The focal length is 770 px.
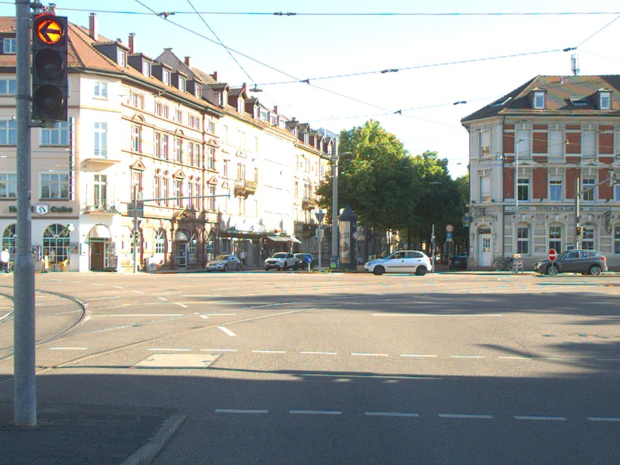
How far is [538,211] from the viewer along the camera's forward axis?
57244mm

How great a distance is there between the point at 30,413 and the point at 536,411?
4.51m

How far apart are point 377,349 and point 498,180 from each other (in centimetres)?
4856

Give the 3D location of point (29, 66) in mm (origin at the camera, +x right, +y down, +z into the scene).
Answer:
(-2243, -1262, 6267)

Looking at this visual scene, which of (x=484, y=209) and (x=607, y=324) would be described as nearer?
(x=607, y=324)

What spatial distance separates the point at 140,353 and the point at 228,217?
6870 centimetres

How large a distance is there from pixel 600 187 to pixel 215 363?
53.4 meters

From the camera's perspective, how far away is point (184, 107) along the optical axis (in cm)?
7025

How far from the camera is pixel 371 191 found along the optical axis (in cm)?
7044

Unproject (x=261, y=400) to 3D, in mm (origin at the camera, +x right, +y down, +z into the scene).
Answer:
(-474, 1581, 7574)

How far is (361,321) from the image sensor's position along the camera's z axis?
49.8ft

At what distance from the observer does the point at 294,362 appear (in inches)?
386

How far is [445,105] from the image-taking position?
22.8 metres

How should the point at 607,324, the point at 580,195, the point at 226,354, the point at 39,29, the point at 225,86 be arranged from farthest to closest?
the point at 225,86, the point at 580,195, the point at 607,324, the point at 226,354, the point at 39,29

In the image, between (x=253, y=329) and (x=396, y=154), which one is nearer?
(x=253, y=329)

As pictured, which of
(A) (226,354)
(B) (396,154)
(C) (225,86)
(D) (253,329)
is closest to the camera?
(A) (226,354)

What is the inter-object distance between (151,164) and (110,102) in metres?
6.77

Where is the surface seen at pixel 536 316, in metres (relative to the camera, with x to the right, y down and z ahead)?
(4.90, 1.75, 16.42)

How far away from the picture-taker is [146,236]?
6346 centimetres

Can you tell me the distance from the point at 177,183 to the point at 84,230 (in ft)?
42.6

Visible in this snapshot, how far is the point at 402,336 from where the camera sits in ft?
41.6

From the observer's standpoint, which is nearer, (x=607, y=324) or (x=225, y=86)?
(x=607, y=324)

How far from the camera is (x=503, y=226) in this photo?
57321 millimetres
